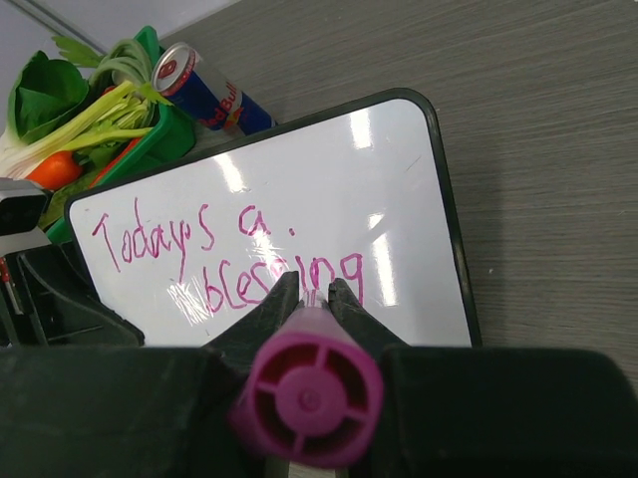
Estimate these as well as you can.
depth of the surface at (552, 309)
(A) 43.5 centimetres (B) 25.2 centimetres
B

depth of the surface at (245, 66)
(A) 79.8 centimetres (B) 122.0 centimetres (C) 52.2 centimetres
C

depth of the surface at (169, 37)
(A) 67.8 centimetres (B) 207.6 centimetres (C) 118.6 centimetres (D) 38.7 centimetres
A

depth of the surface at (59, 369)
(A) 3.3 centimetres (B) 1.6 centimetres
A

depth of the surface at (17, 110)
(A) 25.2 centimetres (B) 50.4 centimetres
B

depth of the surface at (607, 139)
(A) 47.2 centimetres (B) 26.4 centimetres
B

